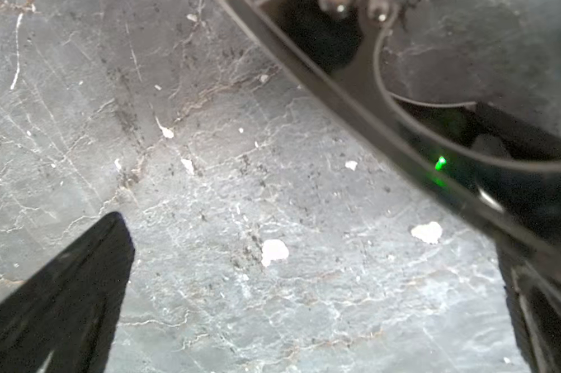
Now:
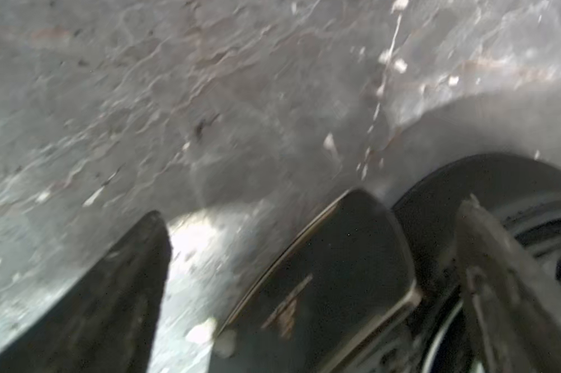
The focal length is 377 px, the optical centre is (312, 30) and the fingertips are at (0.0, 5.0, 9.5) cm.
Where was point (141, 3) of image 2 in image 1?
out of view
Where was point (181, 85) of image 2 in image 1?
out of view
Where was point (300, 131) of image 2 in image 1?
[549, 13]
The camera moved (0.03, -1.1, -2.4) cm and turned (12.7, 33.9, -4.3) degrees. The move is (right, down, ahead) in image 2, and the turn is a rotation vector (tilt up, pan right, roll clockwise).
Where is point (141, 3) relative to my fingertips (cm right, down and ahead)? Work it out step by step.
In image 1: out of view, so can't triangulate
Depth by eye: about 10.0 cm
Right of the camera = (x - centre x) * depth / focal length = (141 - 312) * 10.0 / 377 = -4.5 cm
Down from the camera = (y - centre y) * depth / focal length = (3 - 30) * 10.0 / 377 = -0.7 cm
Offset = (right, down, depth) - fingertips = (-4.5, -0.7, 10.0) - (0.0, 5.0, 9.5) = (-4.5, -5.7, 0.5) cm
Between the fingers? no
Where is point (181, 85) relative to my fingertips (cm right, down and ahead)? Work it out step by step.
In image 1: out of view, so can't triangulate
Depth by eye: about 10.4 cm
Right of the camera = (x - centre x) * depth / focal length = (181 - 312) * 10.4 / 377 = -3.6 cm
Down from the camera = (y - centre y) * depth / focal length = (85 - 30) * 10.4 / 377 = 1.5 cm
Offset = (right, down, depth) - fingertips = (-3.6, 1.5, 10.4) - (0.0, 5.0, 9.5) = (-3.6, -3.5, 0.9) cm
Between the fingers? no
